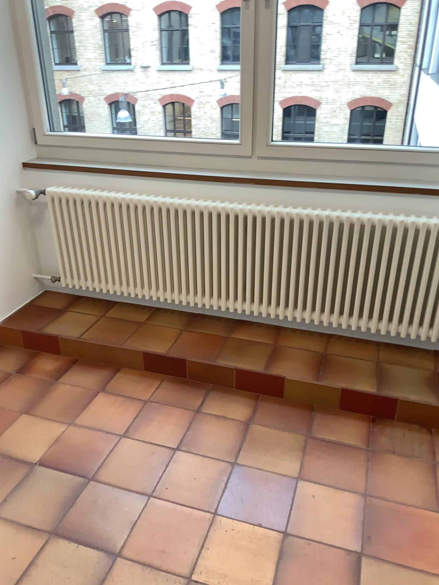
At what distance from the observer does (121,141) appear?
271 cm

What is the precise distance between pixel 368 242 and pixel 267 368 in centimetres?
77

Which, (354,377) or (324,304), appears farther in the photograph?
(324,304)

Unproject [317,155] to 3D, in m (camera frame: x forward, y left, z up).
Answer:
(2.37, -0.49, 0.64)

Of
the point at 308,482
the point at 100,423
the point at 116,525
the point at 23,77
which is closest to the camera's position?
the point at 116,525

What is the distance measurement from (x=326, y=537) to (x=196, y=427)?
72cm

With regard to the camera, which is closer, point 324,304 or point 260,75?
point 260,75

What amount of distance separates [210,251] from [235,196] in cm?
31

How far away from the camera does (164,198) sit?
249cm

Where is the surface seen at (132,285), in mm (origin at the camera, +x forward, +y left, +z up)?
(2789, 495, 3)

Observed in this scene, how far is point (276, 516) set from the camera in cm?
171

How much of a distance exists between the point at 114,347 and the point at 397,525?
5.02 ft

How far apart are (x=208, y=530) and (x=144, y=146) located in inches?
76.1

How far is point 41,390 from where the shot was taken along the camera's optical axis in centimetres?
237

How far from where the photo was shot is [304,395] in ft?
7.38

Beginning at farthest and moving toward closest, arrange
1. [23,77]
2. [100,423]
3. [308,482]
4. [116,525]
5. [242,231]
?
[23,77], [242,231], [100,423], [308,482], [116,525]

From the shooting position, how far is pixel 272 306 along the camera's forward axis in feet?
8.38

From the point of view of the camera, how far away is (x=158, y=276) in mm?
2705

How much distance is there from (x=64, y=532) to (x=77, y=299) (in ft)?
5.19

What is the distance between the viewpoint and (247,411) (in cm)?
222

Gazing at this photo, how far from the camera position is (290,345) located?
2.51m

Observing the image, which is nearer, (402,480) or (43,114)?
(402,480)

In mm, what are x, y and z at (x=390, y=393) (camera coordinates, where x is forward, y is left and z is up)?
(2139, -761, -472)
